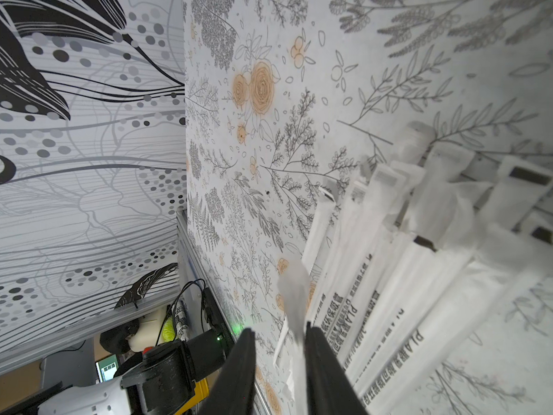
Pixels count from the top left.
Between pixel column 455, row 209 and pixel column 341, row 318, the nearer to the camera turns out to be pixel column 455, row 209.
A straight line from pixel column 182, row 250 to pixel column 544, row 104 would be 64.1 centimeters long.
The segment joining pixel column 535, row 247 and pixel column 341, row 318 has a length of 10.7 centimeters.
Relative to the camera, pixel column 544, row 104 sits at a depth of 7.5 centimeters.
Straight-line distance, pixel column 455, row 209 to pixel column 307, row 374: 8.4 centimeters.
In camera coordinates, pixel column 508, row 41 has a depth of 8.0 centimeters.
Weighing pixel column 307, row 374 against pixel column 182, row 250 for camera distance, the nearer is pixel column 307, row 374.
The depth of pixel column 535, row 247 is 8.2 centimeters.
